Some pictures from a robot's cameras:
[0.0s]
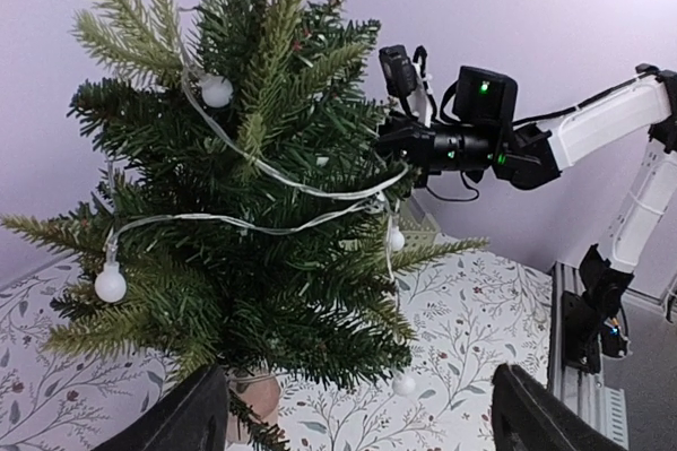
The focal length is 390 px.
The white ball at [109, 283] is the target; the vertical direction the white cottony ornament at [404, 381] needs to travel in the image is up.
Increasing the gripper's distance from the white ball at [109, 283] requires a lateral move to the right.
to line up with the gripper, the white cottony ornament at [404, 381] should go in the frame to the left.
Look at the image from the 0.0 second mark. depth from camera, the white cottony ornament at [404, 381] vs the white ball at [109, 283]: farther
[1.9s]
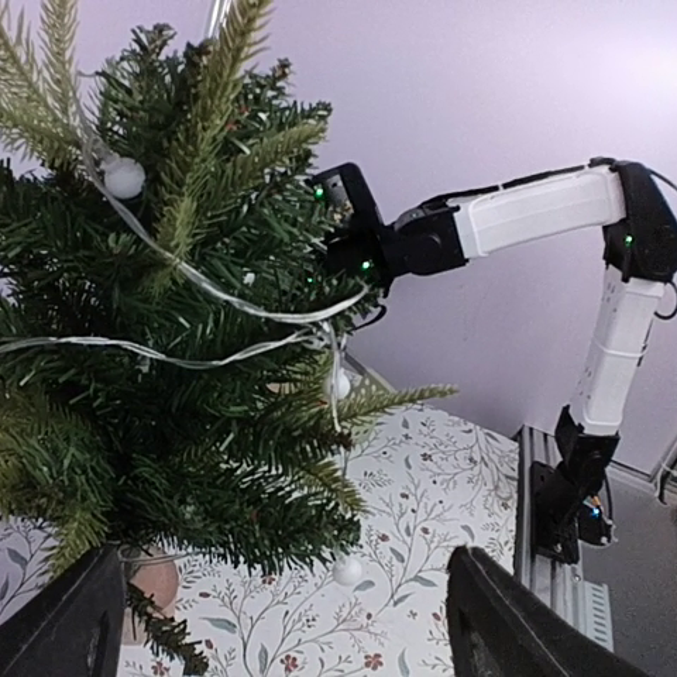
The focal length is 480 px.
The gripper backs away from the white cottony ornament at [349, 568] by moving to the left.
